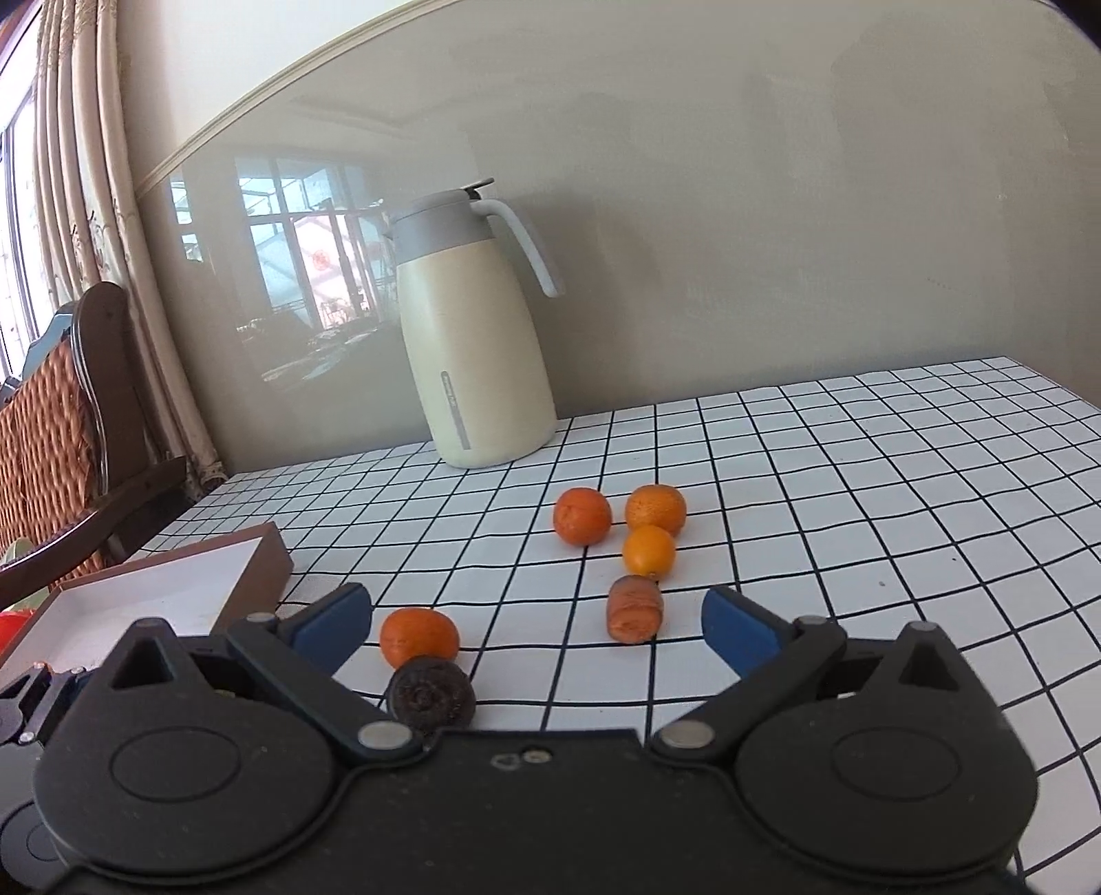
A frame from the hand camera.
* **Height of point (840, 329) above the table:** 48 mm
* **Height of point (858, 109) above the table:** 301 mm
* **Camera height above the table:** 187 mm
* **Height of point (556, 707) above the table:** 0 mm
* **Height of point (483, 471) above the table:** 0 mm
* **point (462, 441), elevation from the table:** 33 mm
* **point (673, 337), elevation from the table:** 63 mm
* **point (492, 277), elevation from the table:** 174 mm
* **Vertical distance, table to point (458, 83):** 416 mm
